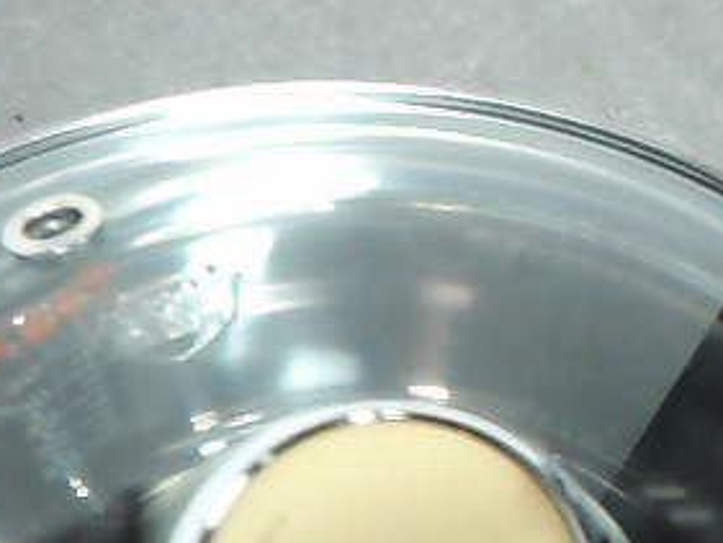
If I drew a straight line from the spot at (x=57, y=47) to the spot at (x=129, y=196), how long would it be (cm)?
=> roughly 24.3 cm
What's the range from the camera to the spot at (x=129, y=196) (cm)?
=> Roughly 20.7 cm from the viewpoint.
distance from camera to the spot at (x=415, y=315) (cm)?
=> It's 21.6 cm away.
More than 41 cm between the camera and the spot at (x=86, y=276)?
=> No.
